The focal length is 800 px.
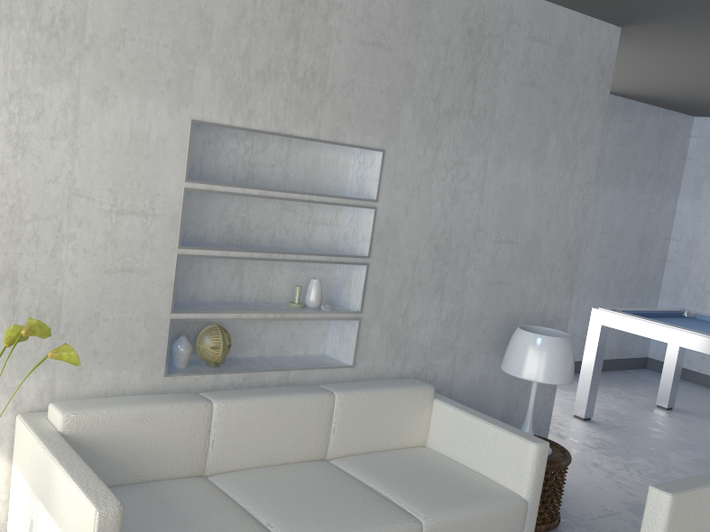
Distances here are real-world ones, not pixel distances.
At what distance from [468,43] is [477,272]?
1099mm

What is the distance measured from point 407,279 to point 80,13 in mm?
1831

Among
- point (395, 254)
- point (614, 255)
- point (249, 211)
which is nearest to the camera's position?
point (249, 211)

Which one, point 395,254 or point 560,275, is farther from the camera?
point 560,275

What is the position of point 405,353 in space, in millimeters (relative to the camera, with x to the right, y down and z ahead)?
(240, 420, 3817)

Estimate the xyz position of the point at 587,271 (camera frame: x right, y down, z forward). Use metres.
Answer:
(2.09, 0.05, 7.27)

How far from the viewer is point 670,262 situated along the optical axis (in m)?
7.96

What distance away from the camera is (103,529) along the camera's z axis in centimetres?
211

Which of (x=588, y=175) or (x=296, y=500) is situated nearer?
(x=296, y=500)

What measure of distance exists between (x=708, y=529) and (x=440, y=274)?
1.56m

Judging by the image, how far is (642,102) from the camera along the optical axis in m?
7.27

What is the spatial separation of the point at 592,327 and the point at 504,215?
2113 millimetres

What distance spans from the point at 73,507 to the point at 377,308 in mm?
1764

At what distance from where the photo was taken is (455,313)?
13.0 feet

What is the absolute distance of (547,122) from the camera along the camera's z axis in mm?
4129

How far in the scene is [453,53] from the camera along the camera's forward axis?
144 inches

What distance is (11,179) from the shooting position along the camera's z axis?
8.53 ft

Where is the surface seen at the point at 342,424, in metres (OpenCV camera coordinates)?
(-0.05, 0.66, 3.34)

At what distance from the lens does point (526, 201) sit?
4.14 m

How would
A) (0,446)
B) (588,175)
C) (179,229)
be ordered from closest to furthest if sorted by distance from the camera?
(0,446), (179,229), (588,175)

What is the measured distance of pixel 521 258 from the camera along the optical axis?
420 cm

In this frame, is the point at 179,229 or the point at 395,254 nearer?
the point at 179,229

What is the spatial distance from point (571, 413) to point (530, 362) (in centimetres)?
248
